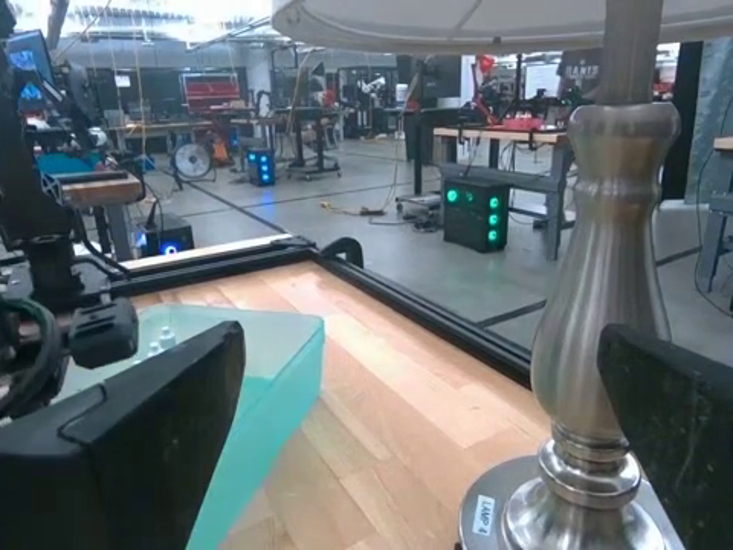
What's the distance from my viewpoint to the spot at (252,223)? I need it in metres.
4.27
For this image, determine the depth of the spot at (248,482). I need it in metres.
0.33
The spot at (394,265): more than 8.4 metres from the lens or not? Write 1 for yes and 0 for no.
0
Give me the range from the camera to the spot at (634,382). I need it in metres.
0.09
